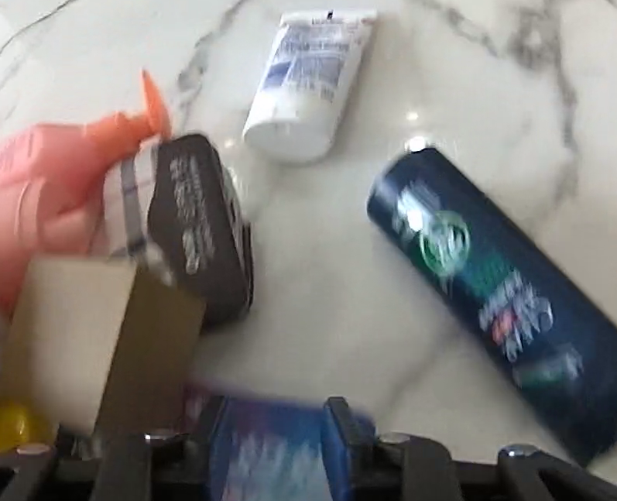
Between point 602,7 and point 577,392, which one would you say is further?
point 602,7

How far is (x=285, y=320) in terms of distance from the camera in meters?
0.242

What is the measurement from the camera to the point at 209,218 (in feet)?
0.827

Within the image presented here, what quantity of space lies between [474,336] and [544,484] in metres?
0.132

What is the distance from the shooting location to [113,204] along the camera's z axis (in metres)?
0.269

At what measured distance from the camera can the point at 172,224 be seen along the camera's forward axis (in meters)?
0.254

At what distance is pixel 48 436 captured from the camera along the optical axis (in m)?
0.177

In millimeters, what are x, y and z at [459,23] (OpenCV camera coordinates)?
(88, -131, 310)

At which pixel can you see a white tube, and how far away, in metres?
(310, 85), 0.271 metres

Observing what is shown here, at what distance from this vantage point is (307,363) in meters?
0.230

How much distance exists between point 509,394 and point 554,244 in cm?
6.9

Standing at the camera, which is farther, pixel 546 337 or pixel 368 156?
pixel 368 156

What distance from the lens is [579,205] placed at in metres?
0.237

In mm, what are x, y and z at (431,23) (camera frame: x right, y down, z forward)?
(72, -132, 314)

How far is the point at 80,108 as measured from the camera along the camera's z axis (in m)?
0.349

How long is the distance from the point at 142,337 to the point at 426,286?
4.53 inches

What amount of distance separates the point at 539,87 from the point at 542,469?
24.2 centimetres

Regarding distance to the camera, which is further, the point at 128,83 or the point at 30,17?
the point at 30,17
